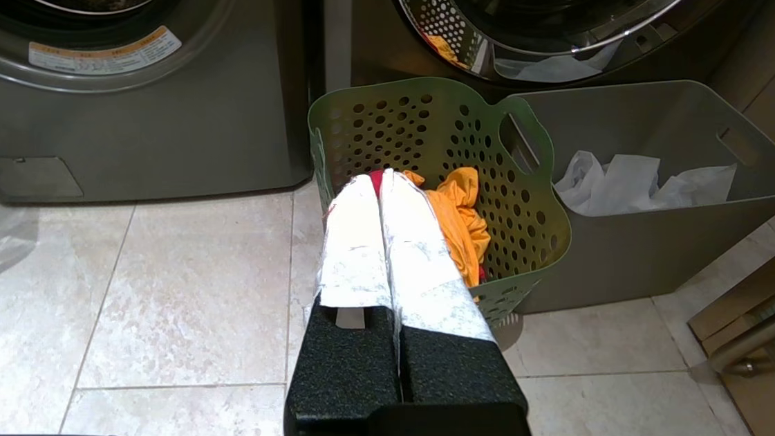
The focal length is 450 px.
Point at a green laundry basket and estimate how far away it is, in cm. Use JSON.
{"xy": [419, 125], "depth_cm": 79.7}
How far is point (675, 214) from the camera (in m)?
0.592
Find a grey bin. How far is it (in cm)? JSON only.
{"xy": [638, 251], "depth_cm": 66.6}
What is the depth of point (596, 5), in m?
0.705
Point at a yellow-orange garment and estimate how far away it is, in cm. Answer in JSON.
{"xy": [453, 198], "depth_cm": 73.4}
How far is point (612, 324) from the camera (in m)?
0.815
